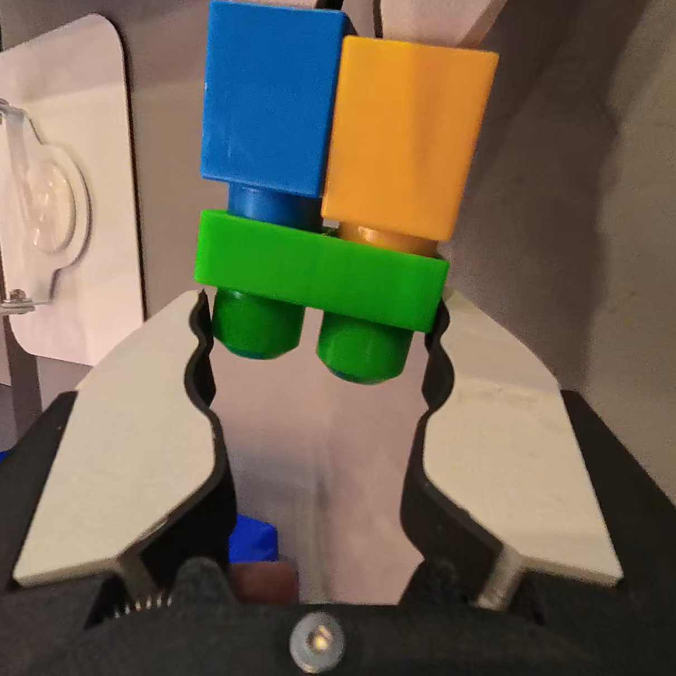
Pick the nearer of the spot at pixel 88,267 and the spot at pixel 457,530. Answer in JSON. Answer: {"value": "spot at pixel 457,530"}
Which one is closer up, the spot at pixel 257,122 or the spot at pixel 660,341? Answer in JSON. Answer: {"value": "spot at pixel 257,122"}
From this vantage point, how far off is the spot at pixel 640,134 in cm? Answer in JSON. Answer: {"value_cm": 15.9}
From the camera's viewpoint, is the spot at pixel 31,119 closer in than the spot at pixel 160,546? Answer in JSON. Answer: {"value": false}
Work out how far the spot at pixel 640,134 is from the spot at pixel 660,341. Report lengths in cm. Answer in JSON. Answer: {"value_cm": 7.3}
